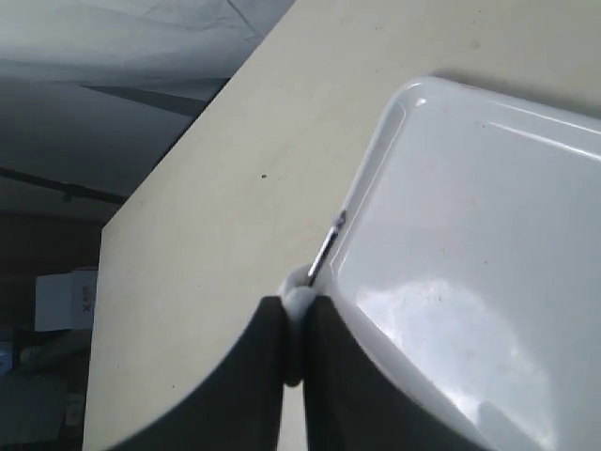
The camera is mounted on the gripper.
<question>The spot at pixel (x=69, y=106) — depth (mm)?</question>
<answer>It's 1171 millimeters away.</answer>
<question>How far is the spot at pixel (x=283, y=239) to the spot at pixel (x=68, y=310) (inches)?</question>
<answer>Around 54.5 inches, point to point.</answer>
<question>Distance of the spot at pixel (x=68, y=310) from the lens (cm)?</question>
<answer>That's 157.1 centimeters.</answer>
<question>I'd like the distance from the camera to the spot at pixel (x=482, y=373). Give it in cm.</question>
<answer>Roughly 26.9 centimeters.</answer>
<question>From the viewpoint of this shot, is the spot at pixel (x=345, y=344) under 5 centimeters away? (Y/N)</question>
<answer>N</answer>
